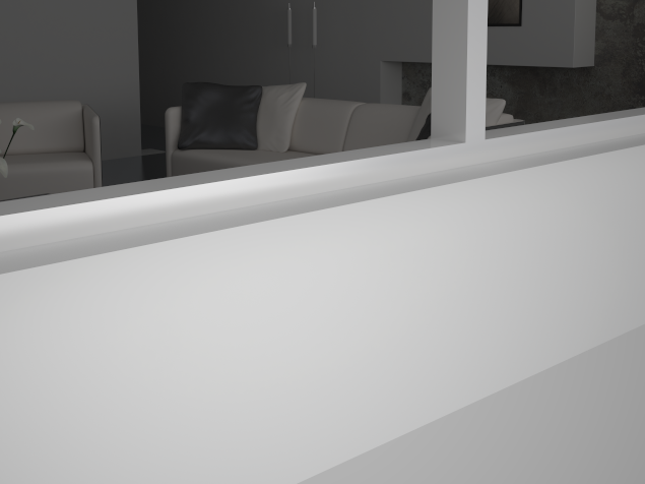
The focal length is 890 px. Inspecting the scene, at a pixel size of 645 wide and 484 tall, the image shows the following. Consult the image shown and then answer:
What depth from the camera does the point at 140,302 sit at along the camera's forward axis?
2.04m

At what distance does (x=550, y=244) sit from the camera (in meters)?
3.20

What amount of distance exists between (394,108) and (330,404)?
321 cm

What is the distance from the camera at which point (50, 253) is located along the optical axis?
4.70 feet

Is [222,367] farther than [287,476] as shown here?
No

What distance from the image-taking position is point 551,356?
3.32m

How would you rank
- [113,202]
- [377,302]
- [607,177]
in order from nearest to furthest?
[113,202] < [377,302] < [607,177]

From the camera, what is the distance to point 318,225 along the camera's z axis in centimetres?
239

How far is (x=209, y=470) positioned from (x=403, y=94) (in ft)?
20.1

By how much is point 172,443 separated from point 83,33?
240 inches

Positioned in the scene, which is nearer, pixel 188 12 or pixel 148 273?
pixel 148 273

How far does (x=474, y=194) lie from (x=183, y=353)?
3.76 ft

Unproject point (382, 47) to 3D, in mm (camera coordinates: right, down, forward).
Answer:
(525, -1692, 7717)

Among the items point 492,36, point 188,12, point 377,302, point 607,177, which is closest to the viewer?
point 377,302

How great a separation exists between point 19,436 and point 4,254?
0.61 meters

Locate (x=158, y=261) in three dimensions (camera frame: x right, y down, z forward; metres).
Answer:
(-0.38, 0.05, 2.05)

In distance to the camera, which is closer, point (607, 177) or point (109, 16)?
point (607, 177)

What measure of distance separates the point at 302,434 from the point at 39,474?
0.78m

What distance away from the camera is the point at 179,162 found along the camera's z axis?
19.5 feet

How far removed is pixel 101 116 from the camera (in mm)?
7848

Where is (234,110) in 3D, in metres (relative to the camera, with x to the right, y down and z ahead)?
(-0.60, -0.89, 5.97)

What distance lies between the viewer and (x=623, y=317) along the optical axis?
365 cm

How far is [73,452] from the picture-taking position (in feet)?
6.52
